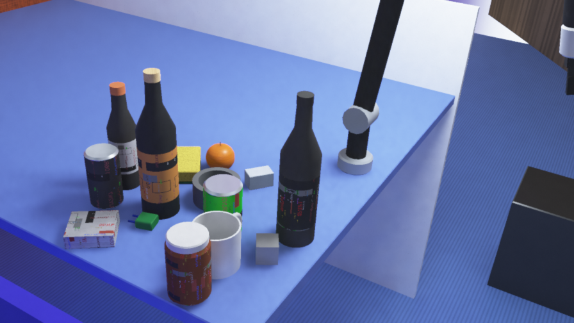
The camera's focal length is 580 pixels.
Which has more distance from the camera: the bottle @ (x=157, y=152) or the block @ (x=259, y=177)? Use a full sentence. Given the block @ (x=259, y=177) and the bottle @ (x=157, y=152), the farther one from the lens is the block.
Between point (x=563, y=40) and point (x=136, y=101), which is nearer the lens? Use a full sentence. In the depth comparison of point (x=136, y=101) and point (x=563, y=40), the closer one is point (x=563, y=40).
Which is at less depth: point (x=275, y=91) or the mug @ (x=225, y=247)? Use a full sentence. Weighing point (x=275, y=91) against the mug @ (x=225, y=247) for camera distance, the nearer is the mug @ (x=225, y=247).
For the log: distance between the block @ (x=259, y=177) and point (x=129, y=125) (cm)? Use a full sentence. Measured point to point, the block @ (x=259, y=177) and point (x=129, y=125) are 29.3 cm apart.
